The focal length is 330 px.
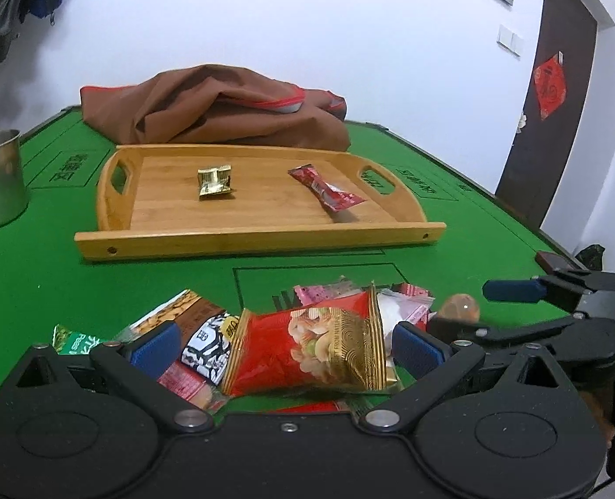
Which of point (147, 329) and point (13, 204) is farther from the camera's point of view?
point (13, 204)

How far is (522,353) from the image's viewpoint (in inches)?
3.23

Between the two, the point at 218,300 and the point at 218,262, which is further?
the point at 218,262

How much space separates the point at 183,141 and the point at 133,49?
548 millimetres

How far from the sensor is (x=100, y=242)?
0.716ft

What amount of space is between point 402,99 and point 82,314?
1121 millimetres

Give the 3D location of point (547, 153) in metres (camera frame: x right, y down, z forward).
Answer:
(1.522, -0.588, 1.588)

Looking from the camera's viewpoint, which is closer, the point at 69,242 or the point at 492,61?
the point at 69,242

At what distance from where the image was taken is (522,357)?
0.262 feet

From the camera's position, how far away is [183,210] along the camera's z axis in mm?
311

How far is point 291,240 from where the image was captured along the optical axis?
289 mm

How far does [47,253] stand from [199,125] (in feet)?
0.935

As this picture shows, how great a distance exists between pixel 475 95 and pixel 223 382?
1368 mm

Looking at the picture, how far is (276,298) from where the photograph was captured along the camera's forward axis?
248 mm

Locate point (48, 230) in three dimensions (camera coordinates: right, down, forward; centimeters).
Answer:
(-25.5, -1.8, 25.0)

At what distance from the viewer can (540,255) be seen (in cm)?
40.6

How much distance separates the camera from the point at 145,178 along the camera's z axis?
35.8 cm

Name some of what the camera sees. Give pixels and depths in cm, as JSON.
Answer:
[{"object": "red nut packet", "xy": [312, 347], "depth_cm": 15.4}]
